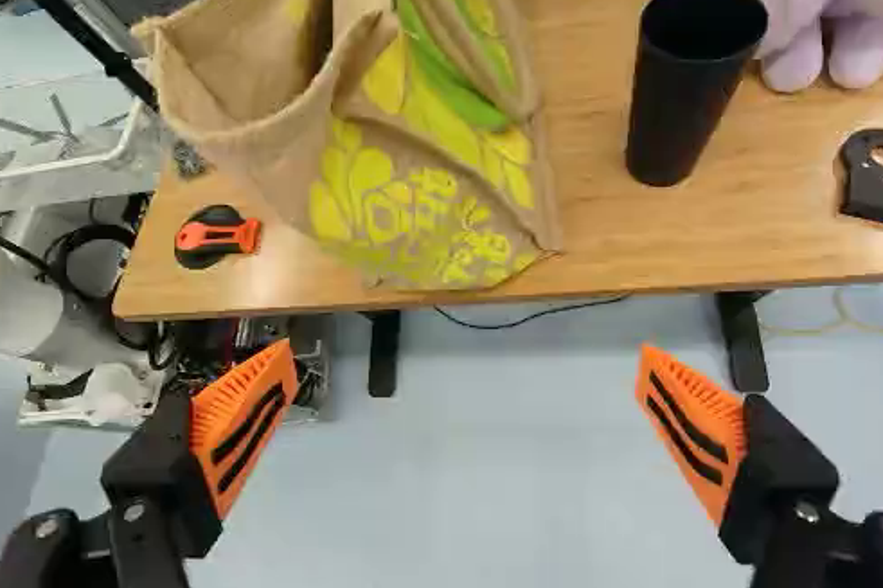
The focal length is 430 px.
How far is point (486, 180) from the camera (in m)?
0.339
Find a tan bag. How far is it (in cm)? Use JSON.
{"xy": [430, 166], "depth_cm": 30.8}
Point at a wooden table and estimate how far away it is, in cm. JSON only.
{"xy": [628, 238], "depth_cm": 42.8}
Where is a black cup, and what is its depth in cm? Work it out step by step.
Pixel: (691, 85)
Edges: (636, 58), (726, 103)
Size in the image = √((726 - 636)² + (103 - 58)²) = 101 px
Physical size ≈ 8.0 cm
Distance = focal length · physical size / size in the image = 430 · 8.0 / 101 = 34.1 cm
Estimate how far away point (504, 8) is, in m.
0.427
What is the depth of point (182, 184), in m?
0.579
